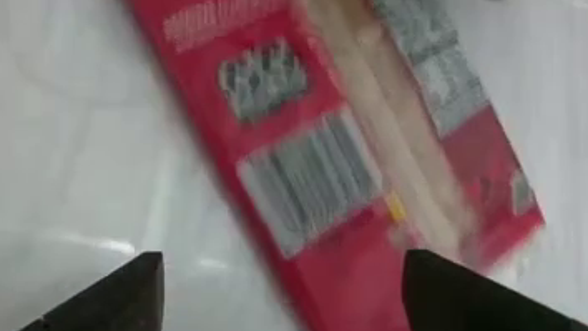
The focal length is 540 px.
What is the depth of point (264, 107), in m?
0.147
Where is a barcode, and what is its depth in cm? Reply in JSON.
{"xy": [311, 177], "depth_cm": 15.0}
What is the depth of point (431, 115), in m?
0.174
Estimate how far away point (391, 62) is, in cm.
16.9
